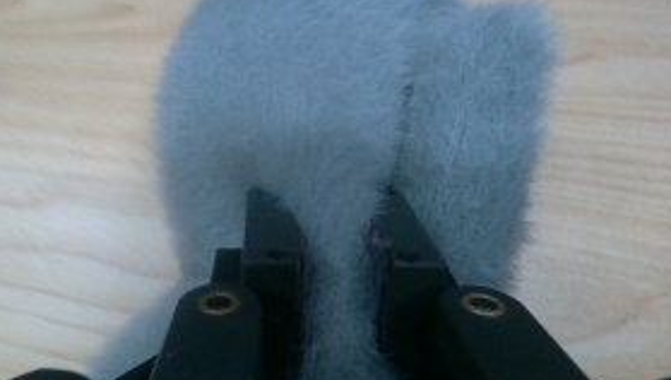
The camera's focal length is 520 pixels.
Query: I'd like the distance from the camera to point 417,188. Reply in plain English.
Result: It's roughly 102 mm from the lens.
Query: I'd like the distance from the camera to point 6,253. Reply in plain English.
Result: It's roughly 148 mm from the lens.
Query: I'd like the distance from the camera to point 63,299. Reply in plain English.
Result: It's roughly 143 mm from the lens.
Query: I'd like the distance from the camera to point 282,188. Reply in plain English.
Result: It's roughly 94 mm from the lens.
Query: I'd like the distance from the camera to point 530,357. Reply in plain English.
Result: It's roughly 63 mm from the lens.
